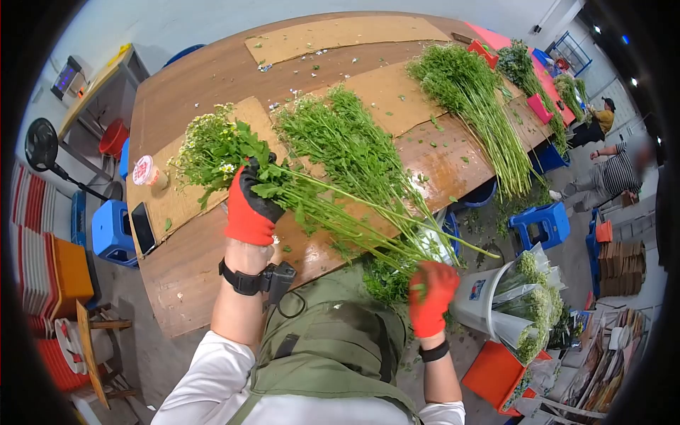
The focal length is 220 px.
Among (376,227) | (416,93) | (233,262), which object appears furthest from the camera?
(416,93)

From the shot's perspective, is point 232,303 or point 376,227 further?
point 376,227

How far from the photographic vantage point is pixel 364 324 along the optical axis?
0.463 meters

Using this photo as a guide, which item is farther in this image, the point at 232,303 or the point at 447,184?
the point at 447,184

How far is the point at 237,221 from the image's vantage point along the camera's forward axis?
0.826 feet

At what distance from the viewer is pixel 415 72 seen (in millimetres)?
703

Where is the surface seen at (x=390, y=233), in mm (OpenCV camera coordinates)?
(130, 44, 572)

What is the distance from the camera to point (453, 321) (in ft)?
3.990

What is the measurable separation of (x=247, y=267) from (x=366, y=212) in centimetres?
37.1

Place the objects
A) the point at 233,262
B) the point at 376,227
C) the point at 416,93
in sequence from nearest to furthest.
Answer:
the point at 233,262 → the point at 376,227 → the point at 416,93

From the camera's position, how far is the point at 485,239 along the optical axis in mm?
1451

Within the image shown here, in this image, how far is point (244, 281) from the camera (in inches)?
10.39

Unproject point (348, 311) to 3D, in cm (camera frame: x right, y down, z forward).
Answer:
(1.5, 22.6, 48.7)

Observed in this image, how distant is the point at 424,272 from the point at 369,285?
363mm

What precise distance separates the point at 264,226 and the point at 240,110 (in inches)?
21.01

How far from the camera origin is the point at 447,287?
348 mm

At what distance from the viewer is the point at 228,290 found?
0.878 ft

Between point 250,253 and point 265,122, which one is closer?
point 250,253

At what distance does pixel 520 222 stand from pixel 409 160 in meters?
1.444

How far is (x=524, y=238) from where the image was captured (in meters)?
1.331

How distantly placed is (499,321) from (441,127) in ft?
3.065

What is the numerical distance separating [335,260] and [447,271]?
0.275 metres

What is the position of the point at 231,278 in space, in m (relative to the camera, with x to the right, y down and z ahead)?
(-0.152, 0.085, 0.264)
